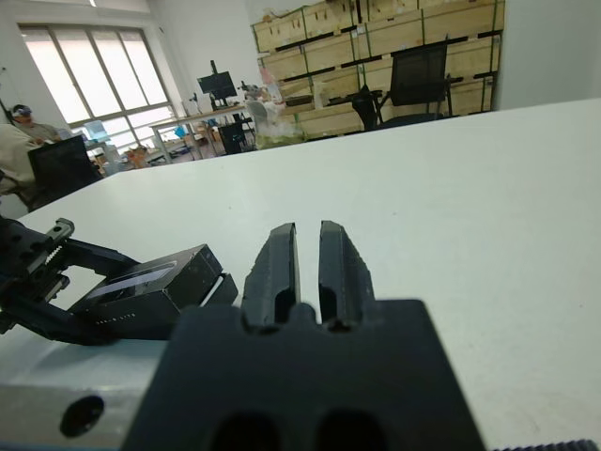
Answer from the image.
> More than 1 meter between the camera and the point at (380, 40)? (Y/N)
Y
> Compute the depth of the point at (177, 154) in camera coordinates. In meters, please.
About 3.716 meters.
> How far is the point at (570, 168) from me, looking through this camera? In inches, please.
The camera is 11.5 inches from the point at (570, 168).
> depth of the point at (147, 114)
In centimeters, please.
It's roughly 428.2 centimeters from the lens.
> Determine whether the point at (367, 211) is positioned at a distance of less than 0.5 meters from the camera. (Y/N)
Y
